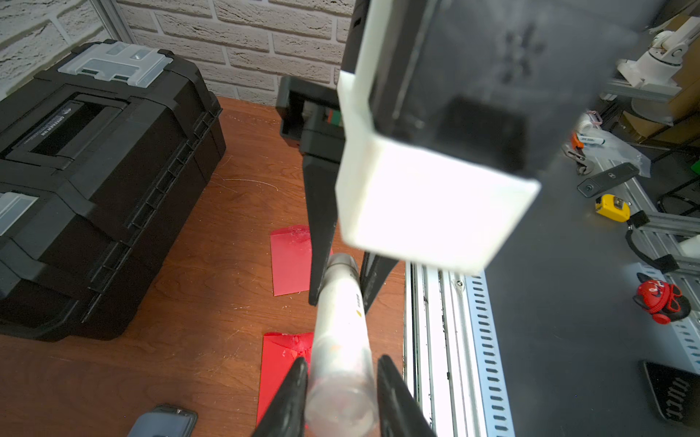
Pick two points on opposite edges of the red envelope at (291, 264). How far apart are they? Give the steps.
True size ≈ 11.7 cm
Opposite edges: (289, 227), (293, 292)
Size in pixels = √((293 − 289)² + (292 − 227)²) = 65 px
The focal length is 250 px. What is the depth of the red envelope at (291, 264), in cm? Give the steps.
Distance from the camera = focal length × true size / size in pixels = 250 × 11.7 / 65 = 45.0 cm
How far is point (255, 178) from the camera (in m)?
0.522
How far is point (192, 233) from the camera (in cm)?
44.9
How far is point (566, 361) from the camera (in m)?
0.384
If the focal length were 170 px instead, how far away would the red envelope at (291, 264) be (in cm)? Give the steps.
Distance from the camera = focal length × true size / size in pixels = 170 × 11.7 / 65 = 30.6 cm
